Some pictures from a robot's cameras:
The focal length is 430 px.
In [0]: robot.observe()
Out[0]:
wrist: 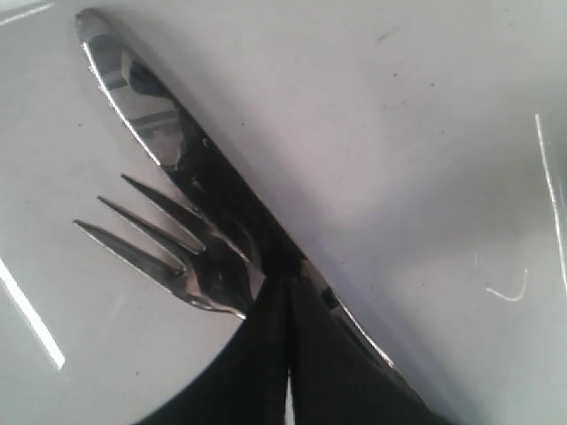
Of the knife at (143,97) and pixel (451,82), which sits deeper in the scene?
pixel (451,82)
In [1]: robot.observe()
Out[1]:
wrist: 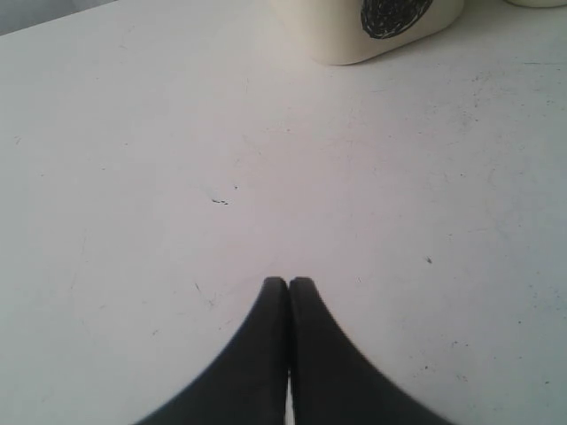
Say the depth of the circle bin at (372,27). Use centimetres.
35.5
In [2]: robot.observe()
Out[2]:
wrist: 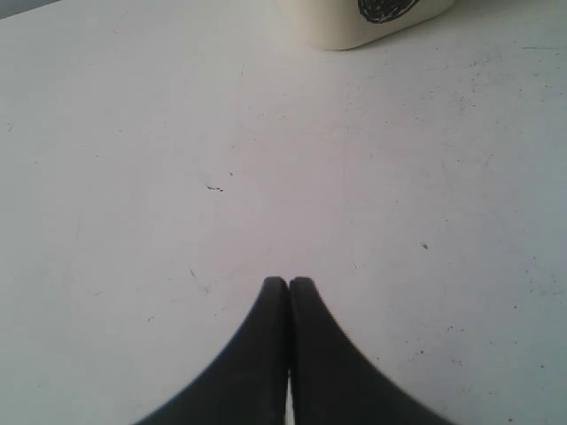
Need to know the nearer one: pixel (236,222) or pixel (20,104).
pixel (236,222)
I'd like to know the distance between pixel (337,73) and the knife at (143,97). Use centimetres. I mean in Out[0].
5.5
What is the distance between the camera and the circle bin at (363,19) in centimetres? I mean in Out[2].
35.4
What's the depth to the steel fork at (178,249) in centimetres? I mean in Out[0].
12.4
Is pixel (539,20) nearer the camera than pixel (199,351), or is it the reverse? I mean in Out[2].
pixel (199,351)
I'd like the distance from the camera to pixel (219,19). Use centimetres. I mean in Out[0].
11.9
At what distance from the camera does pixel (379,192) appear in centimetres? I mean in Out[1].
28.7
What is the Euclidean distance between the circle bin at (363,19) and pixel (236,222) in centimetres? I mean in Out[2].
19.8
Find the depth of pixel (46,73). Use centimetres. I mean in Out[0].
11.3
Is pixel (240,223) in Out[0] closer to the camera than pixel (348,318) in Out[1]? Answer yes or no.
Yes
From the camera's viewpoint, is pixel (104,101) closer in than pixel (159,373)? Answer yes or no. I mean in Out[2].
No
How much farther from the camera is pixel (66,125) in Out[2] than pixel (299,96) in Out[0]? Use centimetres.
27.9
